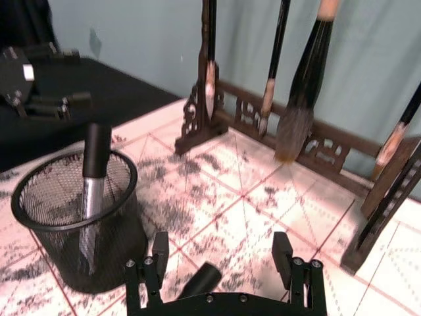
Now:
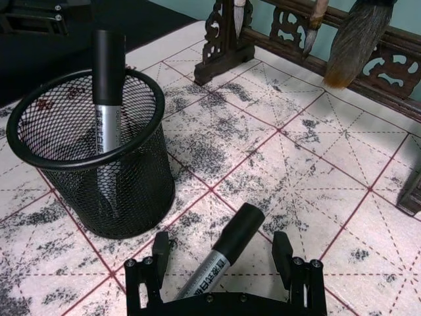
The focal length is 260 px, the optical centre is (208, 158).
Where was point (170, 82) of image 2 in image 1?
[154, 152]
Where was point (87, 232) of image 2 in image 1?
[65, 288]
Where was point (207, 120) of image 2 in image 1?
[182, 186]
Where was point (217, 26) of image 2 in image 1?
[193, 110]
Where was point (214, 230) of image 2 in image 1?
[178, 287]
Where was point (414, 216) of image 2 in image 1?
[355, 275]
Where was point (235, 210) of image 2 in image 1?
[198, 269]
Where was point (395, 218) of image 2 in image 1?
[337, 278]
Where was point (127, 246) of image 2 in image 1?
[100, 301]
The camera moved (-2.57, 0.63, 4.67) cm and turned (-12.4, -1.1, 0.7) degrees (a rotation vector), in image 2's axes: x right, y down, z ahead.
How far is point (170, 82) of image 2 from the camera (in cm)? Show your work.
Match in image 1: (154, 152)
Lens distortion: small
With the camera's turn undone = (154, 152) rotated by (12.4, 1.1, -0.7) degrees = (157, 95)
Parallax in x = 157 - 170 = -13 px
Pixels from centre = 157 - 208 = -51 px
Depth = (focal length · move right - pixels from centre · move ahead) / parallax = (260 · (-2.57) - (-51) · 4.67) / (-13) = (-668.2 - (-238.17)) / (-13) = -430.03 / (-13) = 33.1 cm
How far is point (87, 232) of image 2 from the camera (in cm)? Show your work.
Match in image 1: (65, 288)
Lens distortion: small
With the camera's turn undone = (65, 288) rotated by (12.4, 1.1, -0.7) degrees = (83, 224)
Parallax in y = 224 - 232 = -8 px, too small to triangulate
Estimated depth ≈ 20.4 cm
